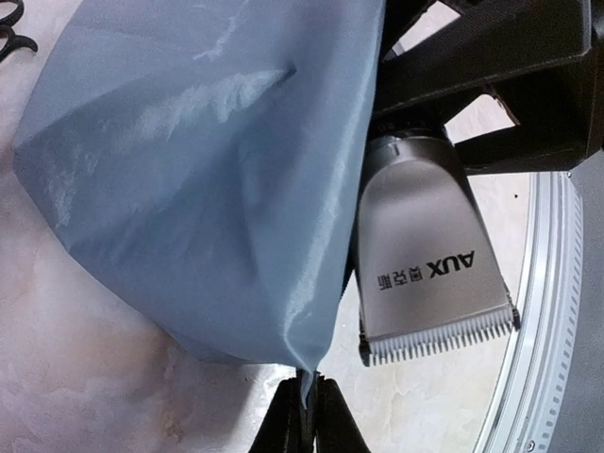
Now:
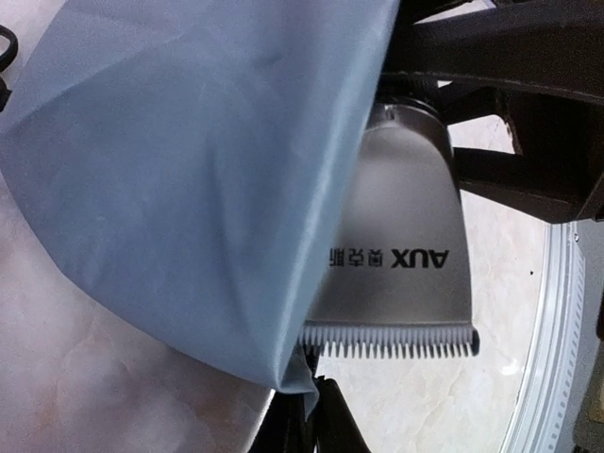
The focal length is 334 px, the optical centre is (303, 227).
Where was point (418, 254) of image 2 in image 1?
moved
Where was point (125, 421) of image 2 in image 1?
[92, 288]
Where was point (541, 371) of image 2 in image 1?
[538, 299]
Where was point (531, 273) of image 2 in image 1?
[516, 196]
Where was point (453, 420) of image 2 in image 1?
hidden
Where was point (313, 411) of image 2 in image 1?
on the gripper
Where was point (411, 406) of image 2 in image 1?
hidden
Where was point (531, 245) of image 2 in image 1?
hidden
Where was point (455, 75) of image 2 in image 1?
on the gripper
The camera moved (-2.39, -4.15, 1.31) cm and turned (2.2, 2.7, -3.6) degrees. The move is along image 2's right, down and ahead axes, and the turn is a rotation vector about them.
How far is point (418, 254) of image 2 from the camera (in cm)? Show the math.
In image 1: it moved, so can't triangulate
Depth ≈ 6.9 cm
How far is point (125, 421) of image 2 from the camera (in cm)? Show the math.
In image 1: (92, 288)
Lens distortion: too large to triangulate
Depth ≈ 8.3 cm
